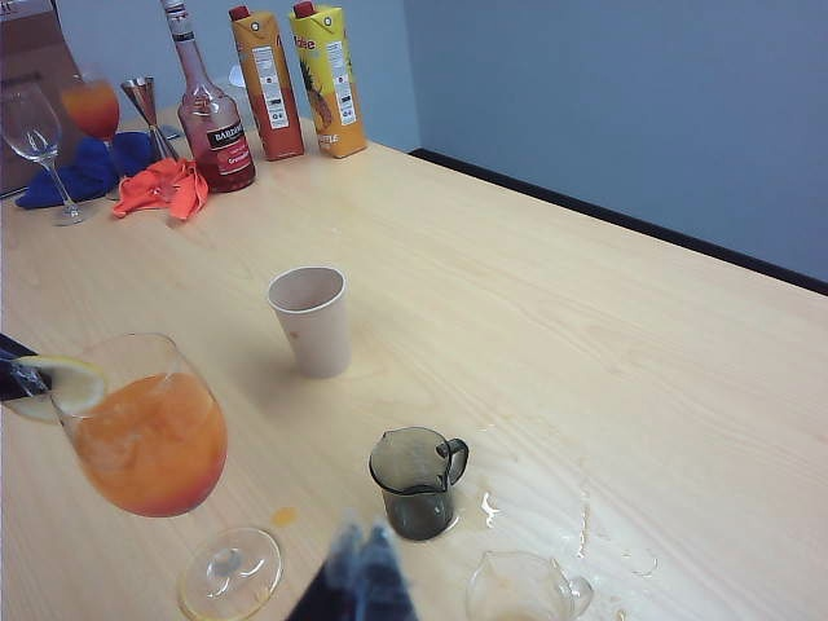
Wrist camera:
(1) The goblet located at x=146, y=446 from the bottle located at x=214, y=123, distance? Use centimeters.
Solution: 73.0 centimeters
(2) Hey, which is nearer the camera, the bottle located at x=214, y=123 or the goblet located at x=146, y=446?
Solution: the goblet
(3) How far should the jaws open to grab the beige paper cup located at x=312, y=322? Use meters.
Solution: 0.061 meters
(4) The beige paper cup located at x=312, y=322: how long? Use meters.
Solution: 0.108 meters
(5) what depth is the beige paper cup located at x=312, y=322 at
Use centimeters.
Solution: 52.8 centimeters
